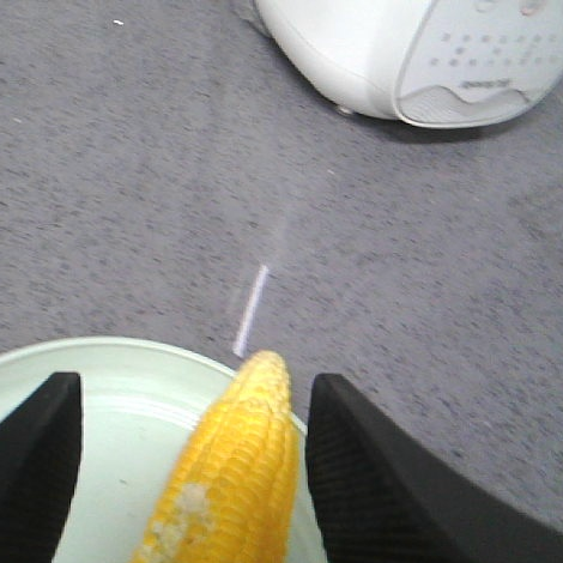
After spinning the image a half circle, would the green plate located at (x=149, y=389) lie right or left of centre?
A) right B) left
A
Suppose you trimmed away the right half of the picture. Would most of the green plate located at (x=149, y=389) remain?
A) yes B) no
A
